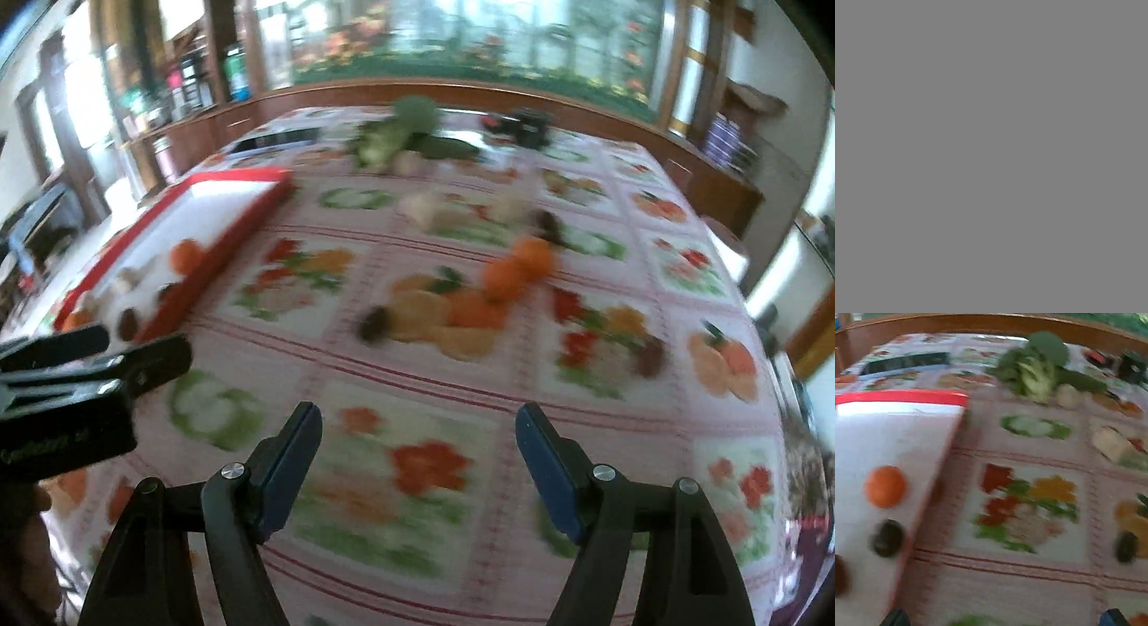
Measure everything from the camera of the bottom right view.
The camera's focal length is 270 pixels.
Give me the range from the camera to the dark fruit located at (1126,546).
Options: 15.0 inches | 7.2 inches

7.2 inches

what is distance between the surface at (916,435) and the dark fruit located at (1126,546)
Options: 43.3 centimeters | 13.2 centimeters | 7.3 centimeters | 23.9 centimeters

23.9 centimeters

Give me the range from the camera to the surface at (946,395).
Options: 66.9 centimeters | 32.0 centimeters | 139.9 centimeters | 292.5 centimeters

32.0 centimeters

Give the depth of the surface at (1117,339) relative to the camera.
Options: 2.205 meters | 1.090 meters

1.090 meters

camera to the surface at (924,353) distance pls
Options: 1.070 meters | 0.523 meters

0.523 meters

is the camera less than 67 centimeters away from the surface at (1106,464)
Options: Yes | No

Yes

